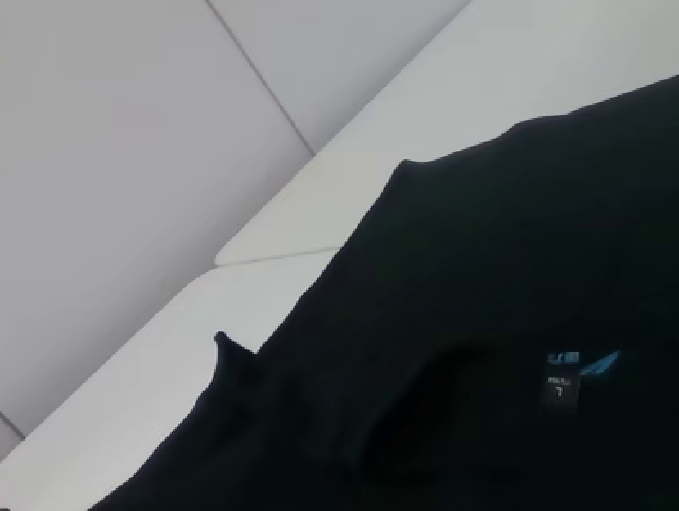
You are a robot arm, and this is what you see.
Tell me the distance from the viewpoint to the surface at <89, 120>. About 0.890 m
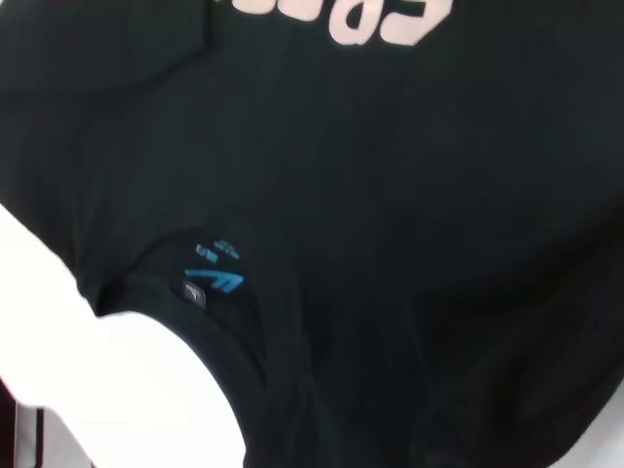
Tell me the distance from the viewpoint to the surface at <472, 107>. About 0.249 m
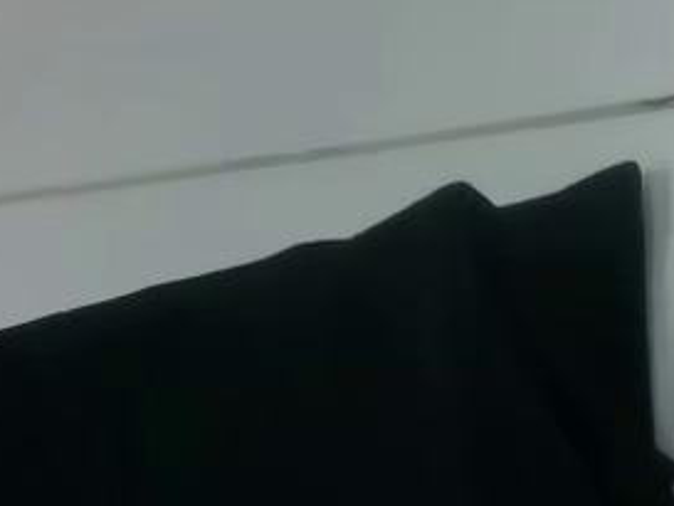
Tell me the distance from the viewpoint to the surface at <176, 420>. About 0.415 m
